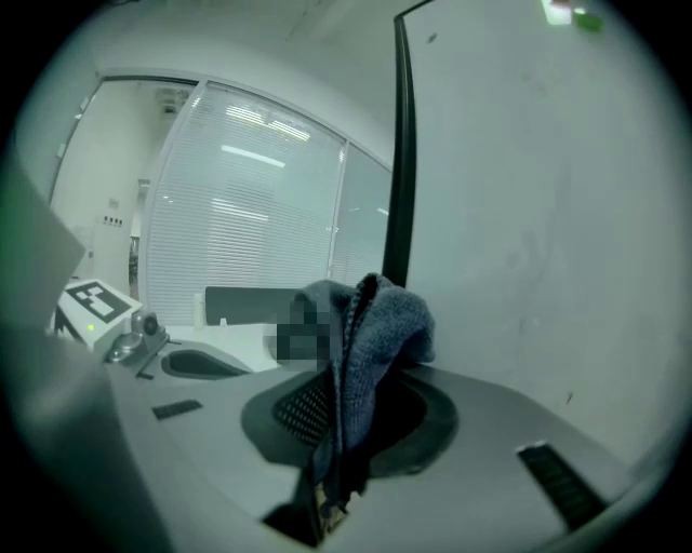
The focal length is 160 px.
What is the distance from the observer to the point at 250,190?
0.89 metres

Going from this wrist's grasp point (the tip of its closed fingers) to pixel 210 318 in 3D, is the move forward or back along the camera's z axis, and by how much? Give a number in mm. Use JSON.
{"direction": "forward", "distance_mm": 691}

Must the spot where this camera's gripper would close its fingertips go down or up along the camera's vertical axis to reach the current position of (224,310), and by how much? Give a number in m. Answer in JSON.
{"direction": "down", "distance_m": 0.158}

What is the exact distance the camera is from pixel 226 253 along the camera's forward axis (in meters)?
0.85

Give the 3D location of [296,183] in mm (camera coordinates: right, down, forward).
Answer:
(-411, -693, 1076)

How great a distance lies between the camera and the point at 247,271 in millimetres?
949

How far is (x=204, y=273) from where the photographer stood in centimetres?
78.1

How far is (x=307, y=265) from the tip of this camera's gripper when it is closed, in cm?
119.0

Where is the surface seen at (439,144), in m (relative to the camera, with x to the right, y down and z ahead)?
(0.059, -0.090, 0.085)

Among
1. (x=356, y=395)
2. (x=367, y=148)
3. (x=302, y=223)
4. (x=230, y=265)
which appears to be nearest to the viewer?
(x=356, y=395)

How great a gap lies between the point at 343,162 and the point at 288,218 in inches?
29.35

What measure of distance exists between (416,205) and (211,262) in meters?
1.13

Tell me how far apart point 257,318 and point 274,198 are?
0.83 meters

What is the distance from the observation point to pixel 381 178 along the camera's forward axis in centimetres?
162.5

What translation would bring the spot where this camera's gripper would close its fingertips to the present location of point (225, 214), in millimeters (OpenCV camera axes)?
(-770, -435, 710)

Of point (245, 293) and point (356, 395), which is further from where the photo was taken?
point (245, 293)

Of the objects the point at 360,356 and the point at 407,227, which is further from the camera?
the point at 407,227

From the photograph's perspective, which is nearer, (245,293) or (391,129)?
(245,293)

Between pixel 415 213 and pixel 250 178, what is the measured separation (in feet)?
3.95

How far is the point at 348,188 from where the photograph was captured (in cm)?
137.8

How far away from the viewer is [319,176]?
1181 mm

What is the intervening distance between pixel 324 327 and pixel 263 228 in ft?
3.70

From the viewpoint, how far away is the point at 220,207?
0.79 meters

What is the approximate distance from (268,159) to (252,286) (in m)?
0.88

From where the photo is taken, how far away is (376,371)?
7.0cm

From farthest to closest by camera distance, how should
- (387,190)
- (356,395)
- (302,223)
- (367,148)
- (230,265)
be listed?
(387,190)
(367,148)
(302,223)
(230,265)
(356,395)

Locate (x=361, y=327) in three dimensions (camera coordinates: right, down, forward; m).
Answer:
(0.004, 0.024, 0.073)
